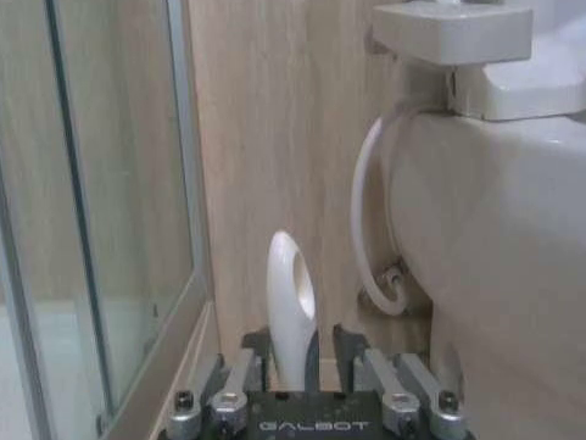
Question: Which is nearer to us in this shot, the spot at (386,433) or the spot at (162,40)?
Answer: spot at (386,433)

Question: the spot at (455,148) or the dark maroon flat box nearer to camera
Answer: not in the image

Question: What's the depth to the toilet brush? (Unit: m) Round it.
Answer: 0.17

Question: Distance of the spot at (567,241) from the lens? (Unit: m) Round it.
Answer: 0.31

